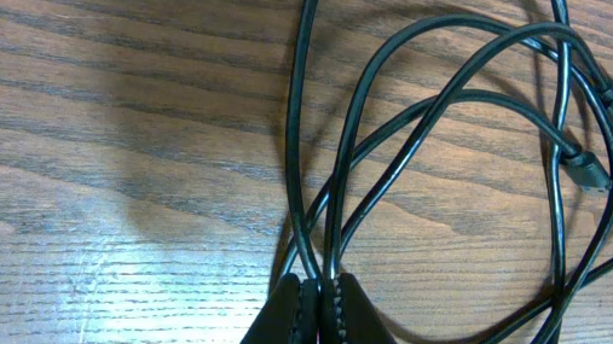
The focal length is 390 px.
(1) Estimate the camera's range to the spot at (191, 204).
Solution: Roughly 5.5 inches.
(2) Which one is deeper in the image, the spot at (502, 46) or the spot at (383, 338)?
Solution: That would be the spot at (502, 46).
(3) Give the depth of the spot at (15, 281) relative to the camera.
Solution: The camera is 5.1 inches from the spot at (15, 281).
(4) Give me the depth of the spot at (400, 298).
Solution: Approximately 6.6 inches.
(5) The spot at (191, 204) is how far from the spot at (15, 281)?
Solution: ~2.3 inches
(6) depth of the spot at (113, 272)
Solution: 5.4 inches, roughly.
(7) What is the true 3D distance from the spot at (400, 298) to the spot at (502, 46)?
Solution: I get 4.3 inches.
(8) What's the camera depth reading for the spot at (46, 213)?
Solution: About 5.0 inches from the camera.
